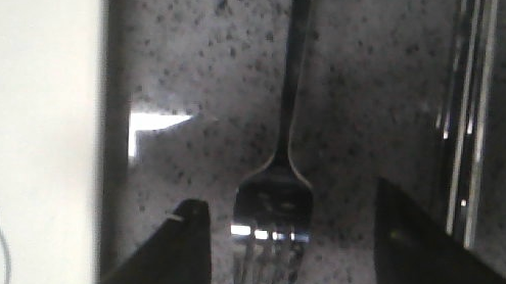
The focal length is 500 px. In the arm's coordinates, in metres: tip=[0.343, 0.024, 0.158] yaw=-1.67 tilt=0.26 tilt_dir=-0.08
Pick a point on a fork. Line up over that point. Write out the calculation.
Fork: at (272, 213)
Where the gripper would land: (297, 183)
Gap right in the picture ≈ -0.008 m
Gap up in the picture ≈ -0.009 m
Picture right, in the arm's axes = (cos(yaw), sin(yaw)) = (cos(-1.67), sin(-1.67)) = (-0.099, -0.995)
Picture up, in the arm's axes = (-sin(yaw), cos(yaw)) = (0.995, -0.099)
Move = gap right × picture right + gap up × picture up = -0.008 × (-0.099, -0.995) + (-0.009) × (0.995, -0.099) = (-0.008, 0.009) m
Target = tip + move = (0.343, 0.024) + (-0.008, 0.009) = (0.335, 0.033) m
Length of the move = √((-0.008)² + 0.009²) = 0.012 m
Lined up to begin with (within 0.02 m)? 0.012 < 0.02, so yes
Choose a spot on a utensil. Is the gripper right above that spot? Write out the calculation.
Utensil: at (463, 119)
Where the gripper would land: (297, 183)
Gap right in the picture ≈ 0.052 m
Gap up in the picture ≈ 0.019 m
Picture right, in the arm's axes = (cos(yaw), sin(yaw)) = (cos(-1.67), sin(-1.67)) = (-0.099, -0.995)
Picture up, in the arm's axes = (-sin(yaw), cos(yaw)) = (0.995, -0.099)
Move = gap right × picture right + gap up × picture up = 0.052 × (-0.099, -0.995) + 0.019 × (0.995, -0.099) = (0.014, -0.054) m
Target = tip + move = (0.343, 0.024) + (0.014, -0.054) = (0.357, -0.030) m
Length of the move = √(0.014² + (-0.054)²) = 0.056 m
Lined up (within 0.02 m)? 0.056 ≥ 0.02, so no
